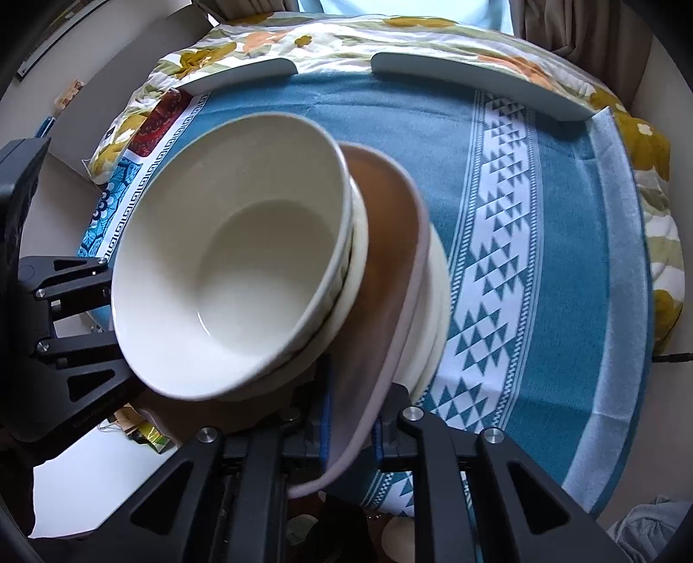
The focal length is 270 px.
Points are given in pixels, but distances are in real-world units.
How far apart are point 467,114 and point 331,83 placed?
16.2cm

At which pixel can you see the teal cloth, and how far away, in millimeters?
[563,259], 149 millimeters

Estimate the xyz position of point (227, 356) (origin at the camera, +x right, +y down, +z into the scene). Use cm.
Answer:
(-5.7, 2.9, 11.5)

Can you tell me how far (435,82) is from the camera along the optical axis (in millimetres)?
212

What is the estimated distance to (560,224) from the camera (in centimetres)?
15.6

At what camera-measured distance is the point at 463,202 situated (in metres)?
0.18

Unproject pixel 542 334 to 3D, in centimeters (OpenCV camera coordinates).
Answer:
(13.0, 2.6, 14.1)

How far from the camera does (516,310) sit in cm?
14.9

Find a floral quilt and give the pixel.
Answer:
(390,30)

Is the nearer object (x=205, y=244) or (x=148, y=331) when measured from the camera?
(x=148, y=331)

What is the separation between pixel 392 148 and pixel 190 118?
1.132 feet

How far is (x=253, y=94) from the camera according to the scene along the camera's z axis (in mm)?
272

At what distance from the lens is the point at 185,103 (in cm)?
32.0

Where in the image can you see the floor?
(639, 462)

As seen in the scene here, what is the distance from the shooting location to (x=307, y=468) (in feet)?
0.22

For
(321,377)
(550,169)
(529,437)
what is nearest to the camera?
(321,377)

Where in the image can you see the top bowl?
(238,259)

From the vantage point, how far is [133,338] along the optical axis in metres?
0.09

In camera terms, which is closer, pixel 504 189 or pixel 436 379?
pixel 436 379

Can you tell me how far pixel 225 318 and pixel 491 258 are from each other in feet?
0.55

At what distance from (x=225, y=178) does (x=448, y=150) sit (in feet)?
0.59
